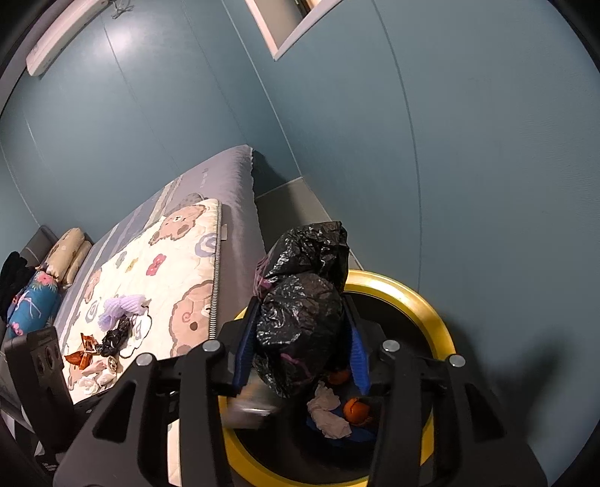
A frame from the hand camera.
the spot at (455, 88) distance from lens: 12 cm.
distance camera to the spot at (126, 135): 122 cm.
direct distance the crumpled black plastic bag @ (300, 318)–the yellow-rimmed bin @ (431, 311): 18 cm.
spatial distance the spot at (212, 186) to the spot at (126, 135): 114 cm.
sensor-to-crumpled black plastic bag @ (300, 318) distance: 9 cm.
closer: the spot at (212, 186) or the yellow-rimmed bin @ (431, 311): The yellow-rimmed bin @ (431, 311).
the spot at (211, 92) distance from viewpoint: 125 cm.
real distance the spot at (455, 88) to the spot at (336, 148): 46 cm.
